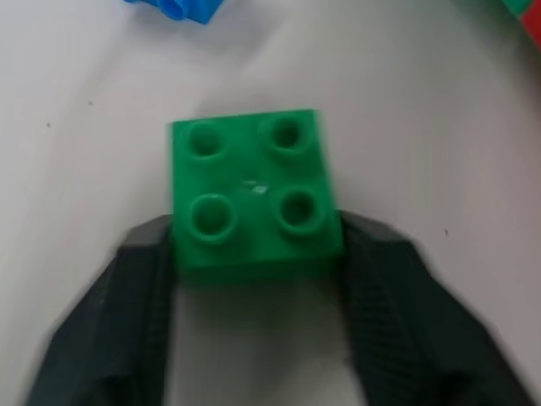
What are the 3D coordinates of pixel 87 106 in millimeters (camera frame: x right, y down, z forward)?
(-50, -26, 121)

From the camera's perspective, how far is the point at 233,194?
0.084 metres

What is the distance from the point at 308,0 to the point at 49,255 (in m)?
0.100

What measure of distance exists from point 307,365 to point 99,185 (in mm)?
65

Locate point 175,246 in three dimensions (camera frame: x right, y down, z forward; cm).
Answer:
(-1.7, 0.8, 8.2)

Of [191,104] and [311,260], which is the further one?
[191,104]

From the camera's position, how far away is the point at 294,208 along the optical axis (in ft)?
0.277

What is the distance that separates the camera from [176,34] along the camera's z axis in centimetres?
13.0

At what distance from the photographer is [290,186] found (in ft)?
0.271

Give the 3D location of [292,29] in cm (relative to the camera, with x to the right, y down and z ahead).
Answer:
(0.6, -5.0, 13.0)

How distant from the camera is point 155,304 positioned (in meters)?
0.067

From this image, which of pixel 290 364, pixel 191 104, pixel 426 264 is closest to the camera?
pixel 426 264

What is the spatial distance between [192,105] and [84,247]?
0.046 meters

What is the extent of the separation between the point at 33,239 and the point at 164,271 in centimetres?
5.2

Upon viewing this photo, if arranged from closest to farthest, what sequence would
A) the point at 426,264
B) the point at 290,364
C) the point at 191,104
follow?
the point at 426,264
the point at 290,364
the point at 191,104

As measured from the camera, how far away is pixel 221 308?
9.7 centimetres

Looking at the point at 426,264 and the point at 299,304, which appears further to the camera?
the point at 299,304

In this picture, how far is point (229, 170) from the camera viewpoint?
0.282ft

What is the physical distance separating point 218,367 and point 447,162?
0.231 ft

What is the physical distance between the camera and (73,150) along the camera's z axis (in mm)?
116

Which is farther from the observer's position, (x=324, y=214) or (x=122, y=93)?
(x=122, y=93)

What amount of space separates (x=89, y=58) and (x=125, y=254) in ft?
0.263

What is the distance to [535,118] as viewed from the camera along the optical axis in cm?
11.9
